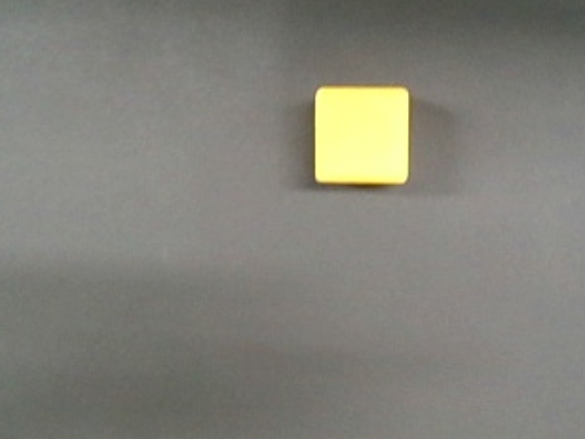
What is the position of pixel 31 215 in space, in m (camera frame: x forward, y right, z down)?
(0.468, -0.161, -0.002)

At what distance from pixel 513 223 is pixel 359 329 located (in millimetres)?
114

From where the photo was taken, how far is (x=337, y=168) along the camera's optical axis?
402 mm

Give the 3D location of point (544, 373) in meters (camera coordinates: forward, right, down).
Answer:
(0.443, 0.156, 0.095)

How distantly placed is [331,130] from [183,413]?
0.676 ft

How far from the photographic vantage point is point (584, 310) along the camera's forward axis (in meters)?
0.437

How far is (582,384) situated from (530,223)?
0.350ft

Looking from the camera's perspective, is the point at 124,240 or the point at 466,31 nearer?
the point at 466,31

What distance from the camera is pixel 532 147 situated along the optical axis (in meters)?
0.430

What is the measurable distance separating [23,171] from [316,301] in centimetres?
19.7

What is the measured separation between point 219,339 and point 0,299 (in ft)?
0.461

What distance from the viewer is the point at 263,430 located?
0.466 meters

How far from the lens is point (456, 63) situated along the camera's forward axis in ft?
1.413

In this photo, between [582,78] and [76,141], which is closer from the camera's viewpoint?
[582,78]

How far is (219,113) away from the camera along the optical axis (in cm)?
44.9

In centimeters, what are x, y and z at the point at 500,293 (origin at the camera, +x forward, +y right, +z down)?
(44.1, 12.8, 4.5)

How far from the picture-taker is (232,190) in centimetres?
45.3

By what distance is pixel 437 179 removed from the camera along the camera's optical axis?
0.438 metres

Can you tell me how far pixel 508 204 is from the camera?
0.435 metres

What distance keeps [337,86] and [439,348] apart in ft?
0.564
